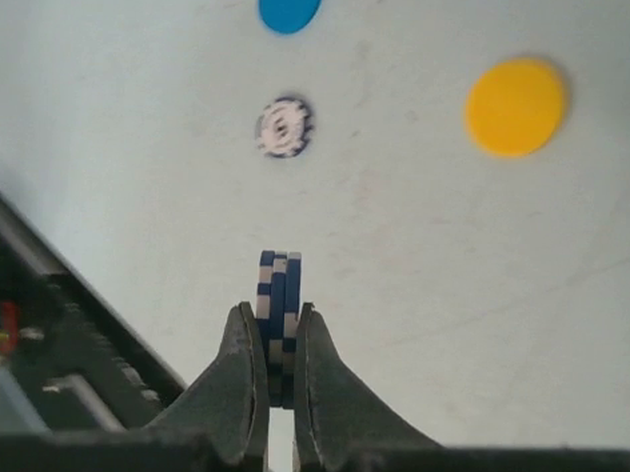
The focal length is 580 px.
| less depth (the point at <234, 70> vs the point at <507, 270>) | point at <507, 270> |
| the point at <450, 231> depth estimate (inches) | 13 |
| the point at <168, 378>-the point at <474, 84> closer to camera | point at <474, 84> |
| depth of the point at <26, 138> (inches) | 22 |
